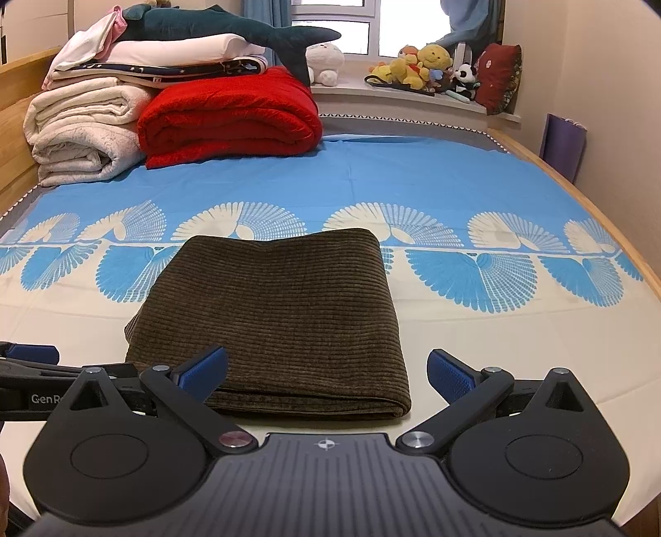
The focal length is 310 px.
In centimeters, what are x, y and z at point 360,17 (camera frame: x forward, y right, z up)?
(154.5, 22.4, 178.0)

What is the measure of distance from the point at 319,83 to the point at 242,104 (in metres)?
0.649

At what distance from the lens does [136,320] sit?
0.348m

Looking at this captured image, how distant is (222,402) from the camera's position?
0.930 ft

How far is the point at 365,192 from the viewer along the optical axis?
713mm

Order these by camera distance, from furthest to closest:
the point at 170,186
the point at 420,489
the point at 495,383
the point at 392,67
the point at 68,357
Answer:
the point at 392,67 > the point at 170,186 > the point at 68,357 > the point at 495,383 > the point at 420,489

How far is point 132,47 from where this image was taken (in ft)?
2.209

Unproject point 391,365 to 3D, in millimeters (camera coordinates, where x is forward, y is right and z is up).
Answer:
(319, 69, -94)

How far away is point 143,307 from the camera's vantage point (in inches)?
13.38

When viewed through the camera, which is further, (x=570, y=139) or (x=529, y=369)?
(x=570, y=139)

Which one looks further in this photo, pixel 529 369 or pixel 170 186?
pixel 170 186

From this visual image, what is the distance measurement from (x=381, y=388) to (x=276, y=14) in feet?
6.628

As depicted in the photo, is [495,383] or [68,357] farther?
[68,357]

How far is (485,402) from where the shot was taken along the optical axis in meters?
0.070

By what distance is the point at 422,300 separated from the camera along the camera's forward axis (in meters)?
0.453

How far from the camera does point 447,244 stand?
1.839 feet

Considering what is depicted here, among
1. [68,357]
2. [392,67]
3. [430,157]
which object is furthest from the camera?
[392,67]

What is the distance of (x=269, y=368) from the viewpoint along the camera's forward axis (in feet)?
1.010

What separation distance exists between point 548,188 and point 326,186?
72.5cm

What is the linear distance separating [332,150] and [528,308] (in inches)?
29.55

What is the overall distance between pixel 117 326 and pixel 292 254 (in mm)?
299

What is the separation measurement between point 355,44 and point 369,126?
3.815ft

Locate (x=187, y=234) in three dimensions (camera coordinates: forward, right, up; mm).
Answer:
(575, -282, 87)
